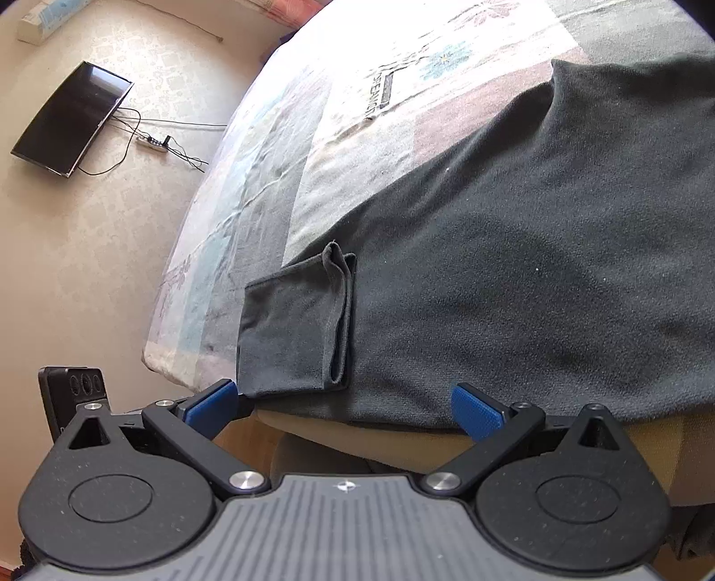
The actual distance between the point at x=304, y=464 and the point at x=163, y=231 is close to one hundred sixty-six centimetres.
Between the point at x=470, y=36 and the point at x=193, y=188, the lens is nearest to the point at x=470, y=36.
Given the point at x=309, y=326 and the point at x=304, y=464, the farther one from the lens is the point at x=304, y=464.
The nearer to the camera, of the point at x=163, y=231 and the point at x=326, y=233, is the point at x=326, y=233.
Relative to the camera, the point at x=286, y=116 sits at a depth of fifty-seven centimetres.
